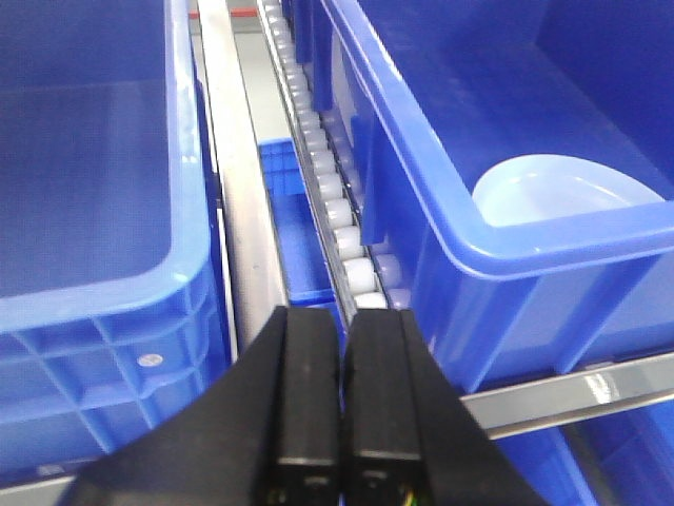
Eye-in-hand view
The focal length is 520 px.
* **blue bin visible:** Yes
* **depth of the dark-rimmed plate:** Not in view
